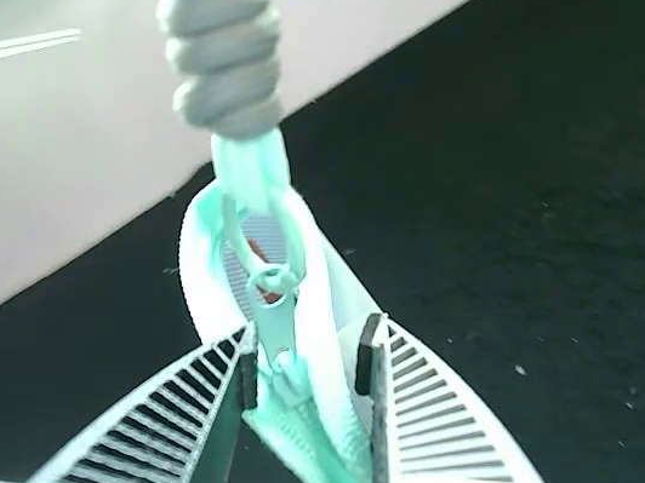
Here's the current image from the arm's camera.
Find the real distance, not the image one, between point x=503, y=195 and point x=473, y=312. 3.7 in.
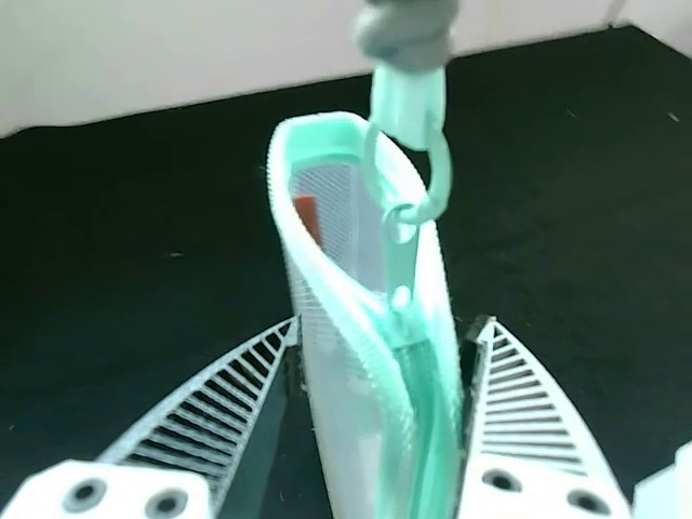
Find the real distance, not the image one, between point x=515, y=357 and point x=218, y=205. 14.8 in.
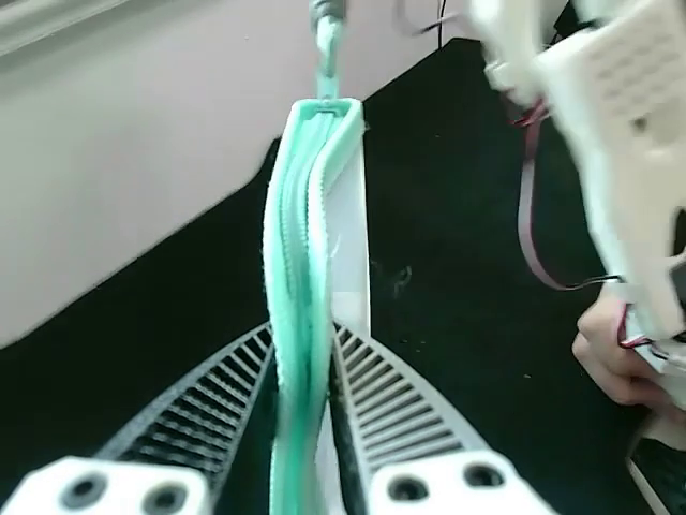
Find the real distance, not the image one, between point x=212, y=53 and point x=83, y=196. 9.0 in.
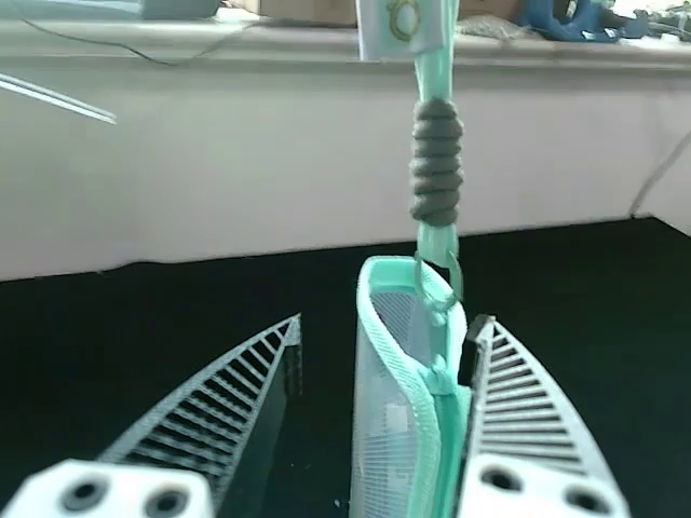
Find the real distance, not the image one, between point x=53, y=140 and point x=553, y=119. 24.7 in.
